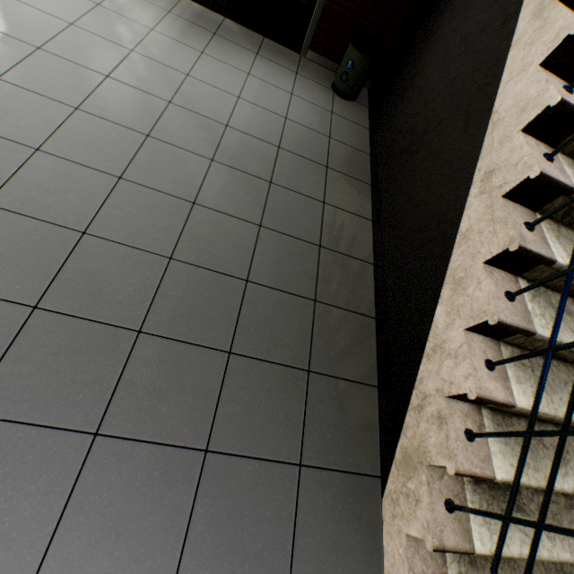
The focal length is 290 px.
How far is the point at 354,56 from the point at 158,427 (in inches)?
156

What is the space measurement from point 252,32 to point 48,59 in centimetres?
240

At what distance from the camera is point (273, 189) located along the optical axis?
2418 millimetres

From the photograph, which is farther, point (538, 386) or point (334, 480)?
point (334, 480)

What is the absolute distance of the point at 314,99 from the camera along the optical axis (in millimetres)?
3336

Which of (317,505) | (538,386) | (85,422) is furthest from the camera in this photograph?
(317,505)

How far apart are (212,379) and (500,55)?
267 cm

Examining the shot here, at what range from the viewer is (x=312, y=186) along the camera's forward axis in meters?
2.60

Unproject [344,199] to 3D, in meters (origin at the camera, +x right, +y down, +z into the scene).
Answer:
(0.54, -0.82, 2.68)

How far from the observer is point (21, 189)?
1.70 meters

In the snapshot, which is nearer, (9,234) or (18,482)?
(18,482)

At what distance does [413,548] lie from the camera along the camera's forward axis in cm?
136

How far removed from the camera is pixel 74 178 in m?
1.84

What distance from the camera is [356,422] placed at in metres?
1.73

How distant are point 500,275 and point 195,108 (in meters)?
2.66

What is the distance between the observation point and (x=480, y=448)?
1.33 m

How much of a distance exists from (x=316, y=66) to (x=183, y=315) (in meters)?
3.79

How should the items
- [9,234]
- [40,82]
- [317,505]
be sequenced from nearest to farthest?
[317,505] < [9,234] < [40,82]

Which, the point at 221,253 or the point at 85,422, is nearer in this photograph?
the point at 85,422

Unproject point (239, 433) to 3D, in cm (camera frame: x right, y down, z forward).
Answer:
(-25, 76, 150)

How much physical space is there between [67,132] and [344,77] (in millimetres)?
2962

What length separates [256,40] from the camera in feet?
11.5

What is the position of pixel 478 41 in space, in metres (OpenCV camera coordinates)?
(1.39, -1.78, 2.09)
